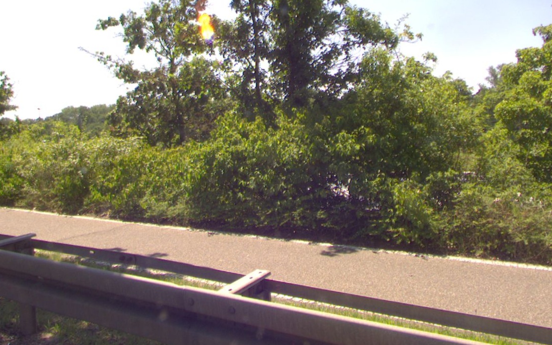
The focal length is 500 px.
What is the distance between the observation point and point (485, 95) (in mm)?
6795

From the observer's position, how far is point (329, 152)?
652 cm

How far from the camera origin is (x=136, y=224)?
7496mm

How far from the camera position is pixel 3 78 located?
1932 cm

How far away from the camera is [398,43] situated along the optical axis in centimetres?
739

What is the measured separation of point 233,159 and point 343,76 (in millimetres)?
3252

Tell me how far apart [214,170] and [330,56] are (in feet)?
11.3

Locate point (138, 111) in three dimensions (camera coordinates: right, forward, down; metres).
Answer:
(-4.56, 16.02, -1.94)

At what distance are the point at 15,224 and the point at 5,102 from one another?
12.6 m

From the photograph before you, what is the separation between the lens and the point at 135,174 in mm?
8373

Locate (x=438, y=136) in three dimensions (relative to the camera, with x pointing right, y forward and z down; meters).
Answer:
(2.12, 6.70, -0.47)

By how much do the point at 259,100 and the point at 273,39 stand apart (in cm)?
205

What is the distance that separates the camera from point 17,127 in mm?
20542

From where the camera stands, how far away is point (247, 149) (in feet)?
23.1

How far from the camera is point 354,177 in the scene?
21.4ft

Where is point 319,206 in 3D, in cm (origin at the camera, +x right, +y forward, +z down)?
(55, 657, 42)

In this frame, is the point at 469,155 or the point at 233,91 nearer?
the point at 469,155

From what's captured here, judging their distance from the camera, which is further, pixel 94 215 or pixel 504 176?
pixel 94 215

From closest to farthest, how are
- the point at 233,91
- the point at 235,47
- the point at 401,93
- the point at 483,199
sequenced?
the point at 483,199 < the point at 401,93 < the point at 235,47 < the point at 233,91

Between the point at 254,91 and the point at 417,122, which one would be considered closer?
the point at 417,122

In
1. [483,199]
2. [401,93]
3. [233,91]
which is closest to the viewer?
[483,199]

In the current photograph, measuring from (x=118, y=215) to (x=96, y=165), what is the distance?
5.59 ft

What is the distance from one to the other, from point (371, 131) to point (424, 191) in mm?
1014
